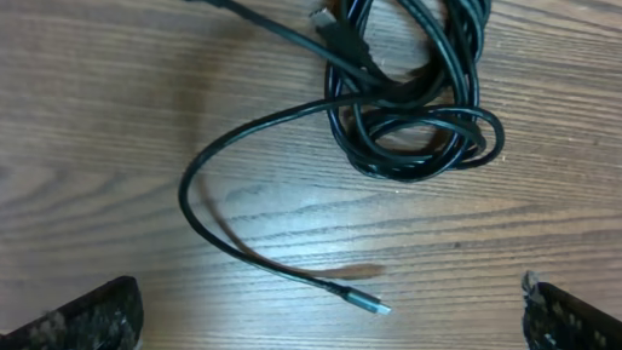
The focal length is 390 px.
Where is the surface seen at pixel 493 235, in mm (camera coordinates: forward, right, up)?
(258, 123, -41)

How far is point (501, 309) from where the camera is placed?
28.6 cm

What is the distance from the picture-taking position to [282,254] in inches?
10.25

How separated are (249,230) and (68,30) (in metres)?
0.145

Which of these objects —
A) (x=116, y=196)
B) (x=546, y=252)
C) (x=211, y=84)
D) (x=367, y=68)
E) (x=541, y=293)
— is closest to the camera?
(x=541, y=293)

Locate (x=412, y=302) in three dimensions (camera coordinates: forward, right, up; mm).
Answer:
(280, 73, -91)

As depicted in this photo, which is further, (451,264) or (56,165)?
(451,264)

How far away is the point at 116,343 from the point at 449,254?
0.221 m

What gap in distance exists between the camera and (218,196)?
0.792ft

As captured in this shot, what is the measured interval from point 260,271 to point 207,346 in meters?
0.077

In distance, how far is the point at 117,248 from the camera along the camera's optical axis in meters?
0.255

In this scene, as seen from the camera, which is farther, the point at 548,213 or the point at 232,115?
the point at 548,213

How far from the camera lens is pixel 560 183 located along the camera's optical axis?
0.243m

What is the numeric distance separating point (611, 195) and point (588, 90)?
80 millimetres

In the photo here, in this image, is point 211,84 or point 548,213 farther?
point 548,213

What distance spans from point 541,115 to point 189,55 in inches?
8.00

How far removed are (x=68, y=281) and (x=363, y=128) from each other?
21.4cm

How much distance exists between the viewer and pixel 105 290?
0.089 meters

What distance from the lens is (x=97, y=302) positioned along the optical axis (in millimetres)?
84

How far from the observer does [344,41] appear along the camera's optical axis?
7.26 inches

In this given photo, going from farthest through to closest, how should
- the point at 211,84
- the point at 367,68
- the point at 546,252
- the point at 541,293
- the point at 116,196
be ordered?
the point at 546,252
the point at 116,196
the point at 211,84
the point at 367,68
the point at 541,293

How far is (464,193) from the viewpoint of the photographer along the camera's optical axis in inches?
9.63

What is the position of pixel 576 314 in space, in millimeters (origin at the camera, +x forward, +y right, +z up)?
(75, 52, -28)
